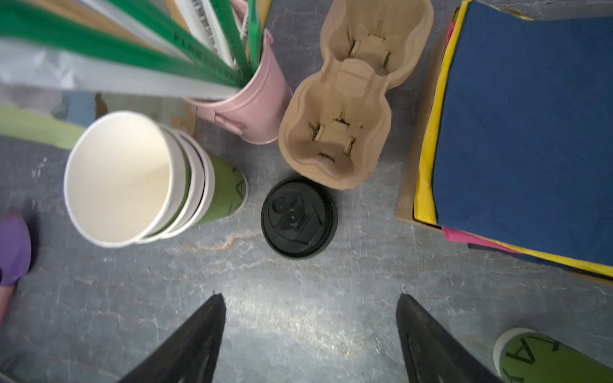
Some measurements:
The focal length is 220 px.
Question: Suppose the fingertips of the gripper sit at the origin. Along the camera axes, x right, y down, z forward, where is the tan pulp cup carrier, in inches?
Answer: (1.3, -4.9, 6.5)

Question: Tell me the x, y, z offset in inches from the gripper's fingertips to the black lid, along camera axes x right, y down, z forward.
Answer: (-0.4, -1.0, 5.4)

